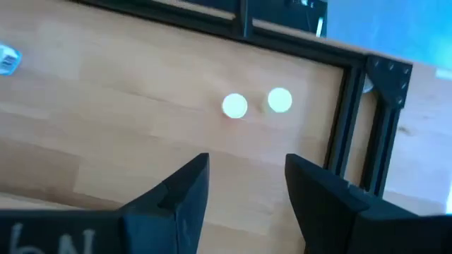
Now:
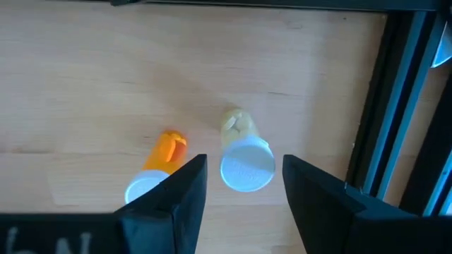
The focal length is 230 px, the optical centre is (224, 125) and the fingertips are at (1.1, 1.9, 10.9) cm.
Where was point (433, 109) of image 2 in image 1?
[371, 121]
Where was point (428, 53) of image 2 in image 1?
[359, 90]
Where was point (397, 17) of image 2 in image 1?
[346, 70]
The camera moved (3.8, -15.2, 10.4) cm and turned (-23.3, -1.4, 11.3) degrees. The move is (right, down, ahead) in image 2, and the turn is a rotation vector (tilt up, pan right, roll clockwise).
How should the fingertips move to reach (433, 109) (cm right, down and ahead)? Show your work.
In image 1: (371, 121)
Lens distortion: small
With the camera's turn undone = (371, 121) rotated by (23.3, 1.4, -11.3) degrees = (384, -15)
Parallax in y = -15 - 109 = -124 px
Pixels from centre = -15 - 125 = -140 px
Depth = (focal length * move down - pixels from centre * move ahead) / parallax = (230 * (-15.2) - (-140) * 10.4) / (-124) = (-3496 - (-1456)) / (-124) = -2040 / (-124) = 16.5 cm
Right of the camera ~ 15.3 cm
Down from the camera ~ -1.2 cm
Offset = (right, down, depth) - fingertips = (15.3, -1.2, 16.5) - (1.1, 1.9, 10.9) = (14.2, -3.1, 5.6) cm
Between the fingers? no
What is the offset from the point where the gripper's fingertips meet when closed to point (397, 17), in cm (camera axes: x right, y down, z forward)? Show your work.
In image 1: (346, 70)
Lens distortion: small
With the camera's turn undone = (346, 70) rotated by (23.3, 1.4, -11.3) degrees = (357, -81)
Parallax in y = -81 - 17 = -98 px
Pixels from centre = -81 - 125 = -206 px
Depth = (focal length * move down - pixels from centre * move ahead) / parallax = (230 * (-15.2) - (-206) * 10.4) / (-98) = (-3496 - (-2142.4)) / (-98) = -1353.6 / (-98) = 13.8 cm
Right of the camera ~ 10.6 cm
Down from the camera ~ -6.6 cm
Offset = (right, down, depth) - fingertips = (10.6, -6.6, 13.8) - (1.1, 1.9, 10.9) = (9.5, -8.5, 2.9) cm
Between the fingers? no
